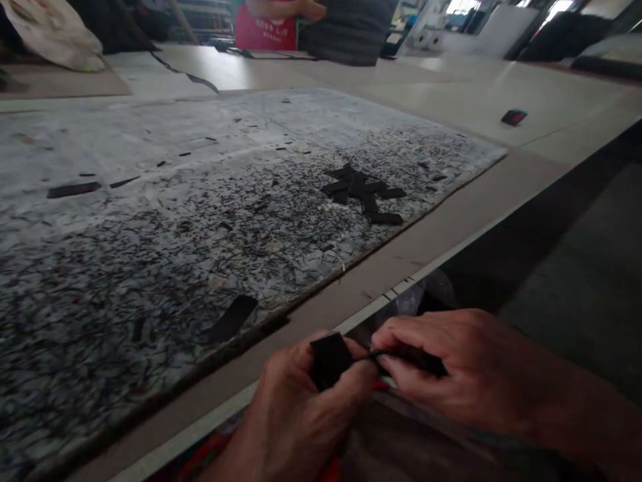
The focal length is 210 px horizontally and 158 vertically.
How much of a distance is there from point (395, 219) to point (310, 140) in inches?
11.31

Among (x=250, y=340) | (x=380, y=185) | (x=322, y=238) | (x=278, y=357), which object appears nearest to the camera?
(x=278, y=357)

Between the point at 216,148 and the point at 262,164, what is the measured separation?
0.332 ft

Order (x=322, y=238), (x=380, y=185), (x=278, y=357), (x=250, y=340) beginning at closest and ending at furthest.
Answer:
1. (x=278, y=357)
2. (x=250, y=340)
3. (x=322, y=238)
4. (x=380, y=185)

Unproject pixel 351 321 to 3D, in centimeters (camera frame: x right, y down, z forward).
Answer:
(3.0, 10.7, 21.5)

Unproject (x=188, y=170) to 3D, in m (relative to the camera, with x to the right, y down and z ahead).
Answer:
(-0.200, -0.141, 0.308)

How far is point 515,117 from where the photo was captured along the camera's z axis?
727 mm

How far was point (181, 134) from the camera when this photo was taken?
0.377m

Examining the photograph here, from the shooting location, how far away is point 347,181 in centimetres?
33.5

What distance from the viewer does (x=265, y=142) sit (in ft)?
1.289

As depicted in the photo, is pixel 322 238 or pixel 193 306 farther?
pixel 322 238

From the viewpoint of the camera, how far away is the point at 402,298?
97.8 centimetres

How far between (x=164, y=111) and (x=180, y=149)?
0.679 ft

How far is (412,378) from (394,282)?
0.442ft

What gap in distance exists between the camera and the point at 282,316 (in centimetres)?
20.3

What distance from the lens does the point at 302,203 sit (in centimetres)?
30.0

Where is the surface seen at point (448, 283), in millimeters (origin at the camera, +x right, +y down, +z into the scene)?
(647, 285, 1082)

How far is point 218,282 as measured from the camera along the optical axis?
209 millimetres

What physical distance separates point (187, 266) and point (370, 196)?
0.911ft

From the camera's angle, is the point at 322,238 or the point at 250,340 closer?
the point at 250,340

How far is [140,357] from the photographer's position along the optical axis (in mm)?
163

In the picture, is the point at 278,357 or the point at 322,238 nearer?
the point at 278,357

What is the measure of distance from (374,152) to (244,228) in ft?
1.135
